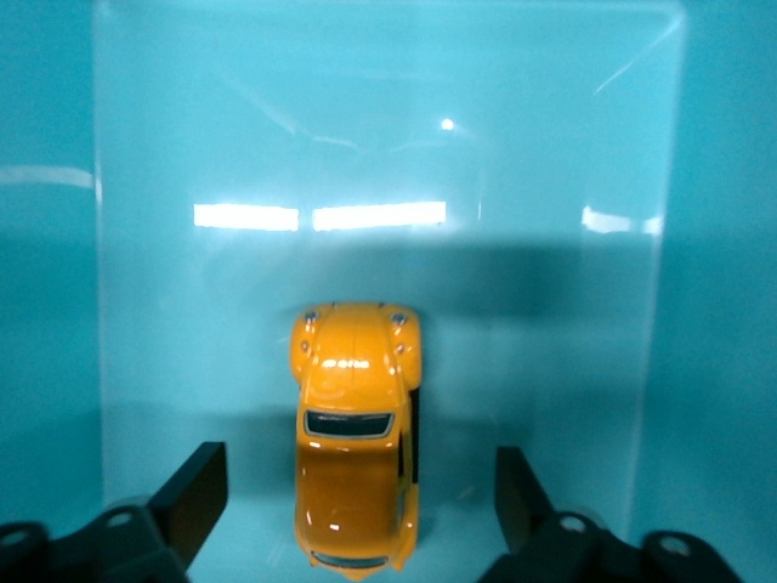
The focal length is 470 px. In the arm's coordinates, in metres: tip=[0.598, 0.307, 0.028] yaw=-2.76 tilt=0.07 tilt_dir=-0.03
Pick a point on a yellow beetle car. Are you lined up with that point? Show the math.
Yellow beetle car: at (353, 437)
Going straight down, the gripper lands at: (362, 474)
Error right in the image ≈ -0.001 m
Error up in the image ≈ 0.016 m
Image right, in the arm's axes = (cos(yaw), sin(yaw)) = (cos(-2.76), sin(-2.76)) = (-0.928, -0.372)
Image up, in the arm's axes = (-sin(yaw), cos(yaw)) = (0.372, -0.928)
Move = error right * image right + error up * image up = -0.001 * (-0.928, -0.372) + 0.016 * (0.372, -0.928) = (0.007, -0.014) m
Goal = tip + move = (0.598, 0.307) + (0.007, -0.014) = (0.605, 0.293) m
Distance to move = sqrt(0.007^2 + (-0.014)^2) = 0.016 m
Lined up (within 0.02 m)? 0.016 < 0.02, so yes
